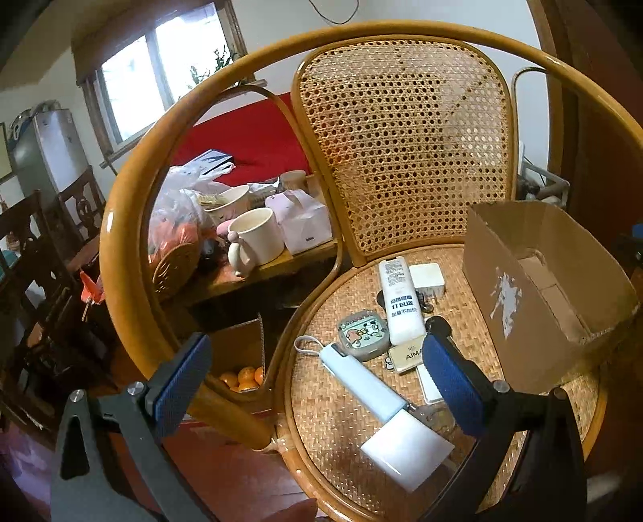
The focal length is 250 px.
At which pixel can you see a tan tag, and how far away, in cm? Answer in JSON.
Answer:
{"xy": [408, 358], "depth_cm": 23.7}

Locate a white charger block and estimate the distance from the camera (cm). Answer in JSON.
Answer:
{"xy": [428, 278], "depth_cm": 32.1}

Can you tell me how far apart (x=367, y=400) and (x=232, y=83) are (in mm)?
436

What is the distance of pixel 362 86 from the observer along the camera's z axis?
1.020ft

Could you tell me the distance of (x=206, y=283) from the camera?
0.50 metres

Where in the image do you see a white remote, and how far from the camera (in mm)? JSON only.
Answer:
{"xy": [399, 299], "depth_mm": 284}

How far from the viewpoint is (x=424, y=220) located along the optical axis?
0.41 m

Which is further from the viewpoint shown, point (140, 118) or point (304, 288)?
point (140, 118)

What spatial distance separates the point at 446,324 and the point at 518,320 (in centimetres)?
9.2

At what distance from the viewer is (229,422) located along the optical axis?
0.17 m

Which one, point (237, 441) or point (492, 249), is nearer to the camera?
point (237, 441)

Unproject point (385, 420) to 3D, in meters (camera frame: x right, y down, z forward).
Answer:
(0.060, 0.140, 0.183)

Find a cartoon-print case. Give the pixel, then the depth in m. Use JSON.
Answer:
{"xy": [361, 333], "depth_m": 0.270}

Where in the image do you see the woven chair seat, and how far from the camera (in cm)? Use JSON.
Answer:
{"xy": [341, 405], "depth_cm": 22.9}

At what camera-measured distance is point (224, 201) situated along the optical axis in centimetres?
65.6

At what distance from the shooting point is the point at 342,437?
0.656 feet

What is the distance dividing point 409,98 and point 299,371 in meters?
0.43

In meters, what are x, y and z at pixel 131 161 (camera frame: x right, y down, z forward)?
(-0.159, -0.087, 0.154)

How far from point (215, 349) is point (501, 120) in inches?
32.10

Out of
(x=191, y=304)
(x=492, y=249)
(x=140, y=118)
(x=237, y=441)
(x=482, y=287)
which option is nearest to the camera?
(x=237, y=441)

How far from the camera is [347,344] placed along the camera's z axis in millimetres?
264

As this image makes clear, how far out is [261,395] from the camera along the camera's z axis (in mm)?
247

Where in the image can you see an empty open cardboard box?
(535,288)
